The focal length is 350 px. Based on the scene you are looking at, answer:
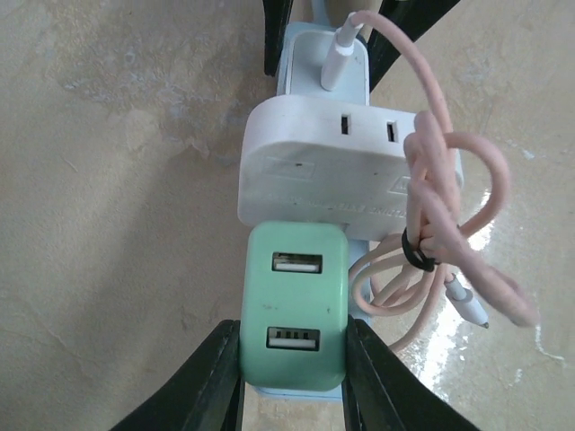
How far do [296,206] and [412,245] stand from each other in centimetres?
3.9

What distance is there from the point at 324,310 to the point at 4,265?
0.17 meters

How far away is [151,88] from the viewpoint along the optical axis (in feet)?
0.63

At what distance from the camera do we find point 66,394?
0.16m

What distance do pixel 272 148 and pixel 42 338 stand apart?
0.494 ft

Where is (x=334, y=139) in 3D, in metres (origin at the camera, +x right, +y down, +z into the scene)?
(0.012, -0.020, 0.091)

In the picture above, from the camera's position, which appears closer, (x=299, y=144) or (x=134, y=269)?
(x=299, y=144)

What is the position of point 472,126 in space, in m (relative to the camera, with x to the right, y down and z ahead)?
(0.109, -0.054, 0.206)

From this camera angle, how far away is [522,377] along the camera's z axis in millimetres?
178

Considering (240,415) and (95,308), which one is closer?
(240,415)

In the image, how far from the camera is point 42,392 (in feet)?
0.52

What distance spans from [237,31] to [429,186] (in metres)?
0.18

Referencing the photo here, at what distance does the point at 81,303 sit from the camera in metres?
0.17

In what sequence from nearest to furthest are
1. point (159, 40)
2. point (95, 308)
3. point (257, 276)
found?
point (257, 276) → point (95, 308) → point (159, 40)

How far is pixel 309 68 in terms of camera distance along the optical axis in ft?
0.40

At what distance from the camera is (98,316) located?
0.17m

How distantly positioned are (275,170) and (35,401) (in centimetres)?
15.7

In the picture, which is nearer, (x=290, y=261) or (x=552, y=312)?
(x=290, y=261)

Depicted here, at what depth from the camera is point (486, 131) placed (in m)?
0.21

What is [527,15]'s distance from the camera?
227mm

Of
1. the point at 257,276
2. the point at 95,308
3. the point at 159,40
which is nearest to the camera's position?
the point at 257,276

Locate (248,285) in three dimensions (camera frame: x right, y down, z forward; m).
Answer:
(-0.010, 0.017, 0.086)

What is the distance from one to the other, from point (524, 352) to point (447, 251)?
0.15 metres
